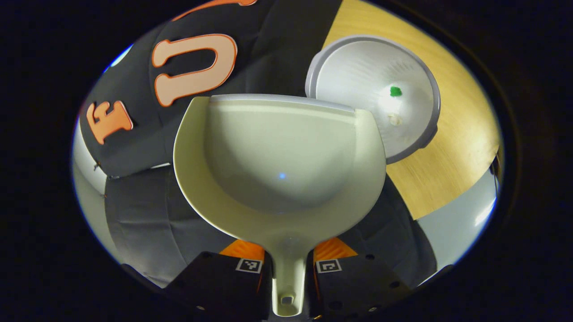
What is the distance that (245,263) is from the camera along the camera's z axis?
0.062m

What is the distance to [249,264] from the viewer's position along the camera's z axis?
61mm

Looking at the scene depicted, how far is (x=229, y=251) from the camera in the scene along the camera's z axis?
77mm

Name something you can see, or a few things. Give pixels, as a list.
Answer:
- white wad (395, 119)
- dustpan (280, 165)
- white garbage bin (423, 134)
- green scrap (395, 91)
